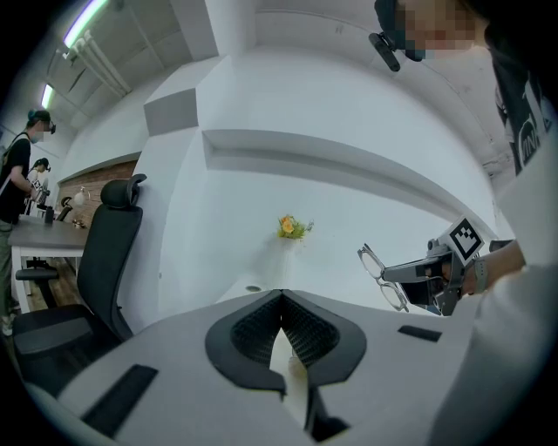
What's the distance from my viewpoint to pixel x=179, y=153, in centimetres? No need to be exact. Digits only.
51

How far off is pixel x=375, y=125 from whoever took this picture, in centimetres? No need to be exact. Digits only.
60

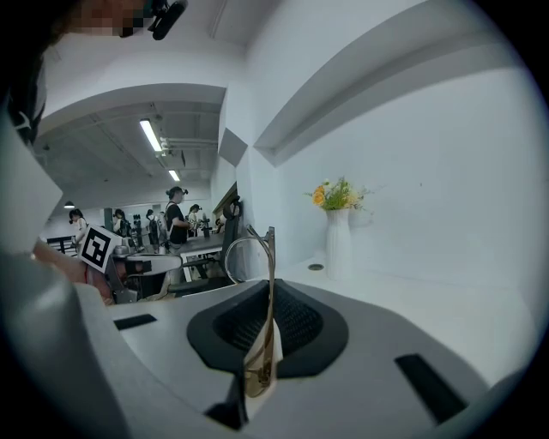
What's the distance from my viewpoint to pixel x=227, y=178, in centimetres? No need to be exact. Digits only.
184

How far off is pixel x=380, y=296 from whoever took this picture, in centimetres? No need to be exact. Digits only.
26

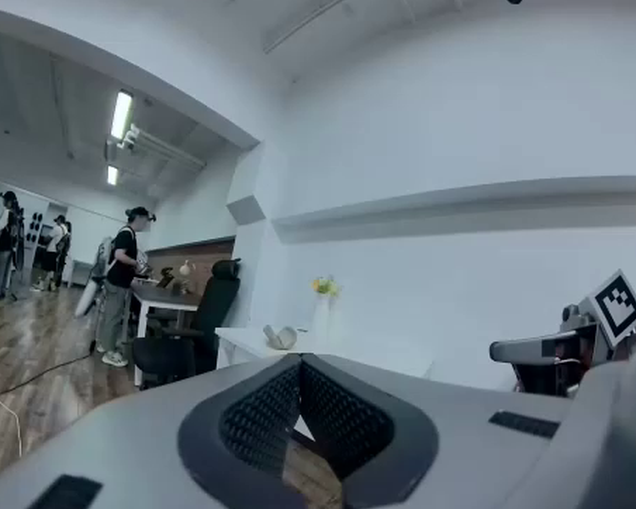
What's the distance from my viewpoint to pixel x=151, y=90, in centimetres? No need to be exact. Digits only.
98

How far off is pixel x=373, y=61 from whoever took this picture, in centimetres? No need to be exact. Digits only.
131

